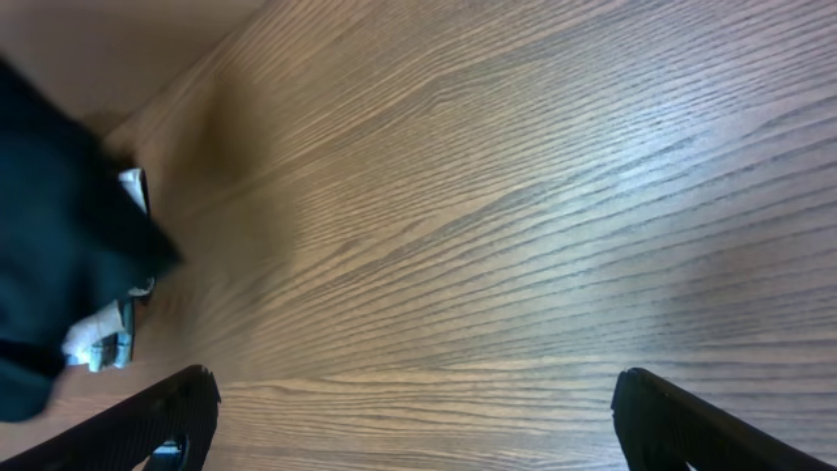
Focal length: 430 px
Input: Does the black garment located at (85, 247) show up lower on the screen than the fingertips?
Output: No.
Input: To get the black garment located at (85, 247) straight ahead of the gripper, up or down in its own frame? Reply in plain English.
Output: In the tool frame, the vertical direction toward the black garment located at (85, 247) is down.
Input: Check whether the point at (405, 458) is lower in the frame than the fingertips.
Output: Yes.
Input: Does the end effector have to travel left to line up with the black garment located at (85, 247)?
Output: yes
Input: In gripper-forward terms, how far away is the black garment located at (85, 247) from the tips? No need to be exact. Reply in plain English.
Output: The axial distance from the jaws to the black garment located at (85, 247) is 7 in.
